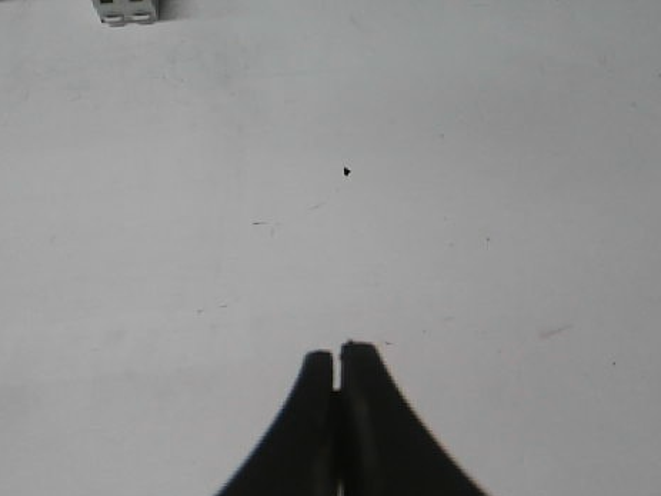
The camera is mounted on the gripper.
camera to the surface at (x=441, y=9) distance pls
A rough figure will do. 44 cm
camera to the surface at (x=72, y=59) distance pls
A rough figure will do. 43 cm
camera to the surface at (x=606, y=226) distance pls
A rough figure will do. 38 cm
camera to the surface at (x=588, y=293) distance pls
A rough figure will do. 36 cm
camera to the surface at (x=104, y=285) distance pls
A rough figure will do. 37 cm
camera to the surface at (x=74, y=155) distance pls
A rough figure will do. 40 cm
